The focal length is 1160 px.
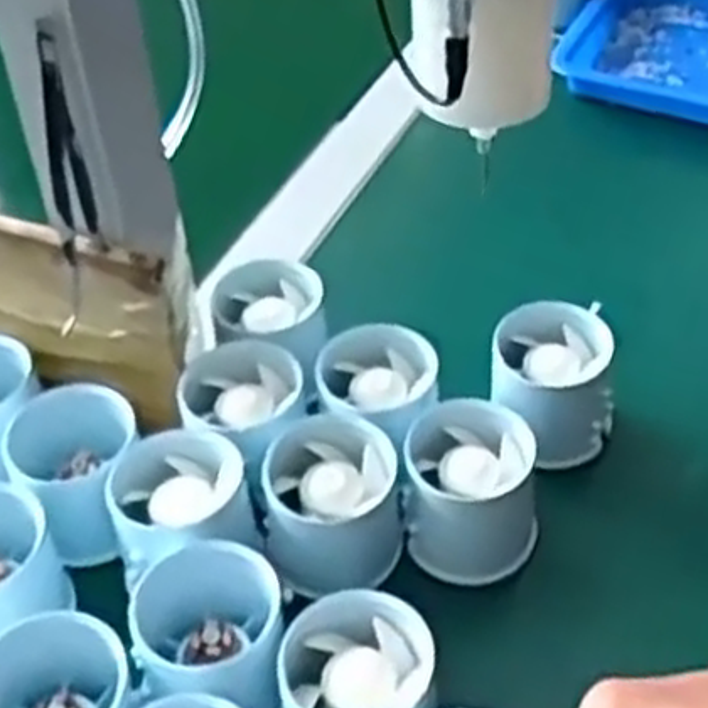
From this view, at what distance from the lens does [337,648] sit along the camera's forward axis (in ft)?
1.388

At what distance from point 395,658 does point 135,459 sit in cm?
13.6

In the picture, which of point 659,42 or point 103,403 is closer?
point 103,403

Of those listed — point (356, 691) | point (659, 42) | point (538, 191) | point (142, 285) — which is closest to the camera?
point (356, 691)

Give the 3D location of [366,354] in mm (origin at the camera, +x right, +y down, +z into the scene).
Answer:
(6, 0, 522)

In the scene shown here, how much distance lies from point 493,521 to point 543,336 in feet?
0.343

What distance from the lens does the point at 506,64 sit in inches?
16.46

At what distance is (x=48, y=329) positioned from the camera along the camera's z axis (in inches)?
20.47

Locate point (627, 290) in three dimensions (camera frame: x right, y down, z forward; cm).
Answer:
(17.3, -4.0, 72.2)

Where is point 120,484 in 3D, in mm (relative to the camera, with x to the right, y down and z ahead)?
(-92, 50, 477)

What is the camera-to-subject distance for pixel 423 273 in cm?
74.4

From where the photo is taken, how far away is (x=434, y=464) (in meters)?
0.484

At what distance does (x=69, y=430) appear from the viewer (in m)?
0.509

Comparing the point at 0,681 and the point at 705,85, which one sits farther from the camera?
the point at 705,85

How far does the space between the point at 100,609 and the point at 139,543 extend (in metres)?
0.059

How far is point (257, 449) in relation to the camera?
1.612 feet

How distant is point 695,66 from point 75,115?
0.478m

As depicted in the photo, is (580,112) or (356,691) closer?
(356,691)

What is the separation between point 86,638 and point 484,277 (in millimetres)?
391

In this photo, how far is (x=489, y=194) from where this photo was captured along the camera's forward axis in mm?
706

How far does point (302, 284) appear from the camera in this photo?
55.3 centimetres

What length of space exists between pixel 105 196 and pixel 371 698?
21.3 centimetres

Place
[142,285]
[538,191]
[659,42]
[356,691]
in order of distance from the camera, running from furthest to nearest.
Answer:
[659,42] → [538,191] → [142,285] → [356,691]
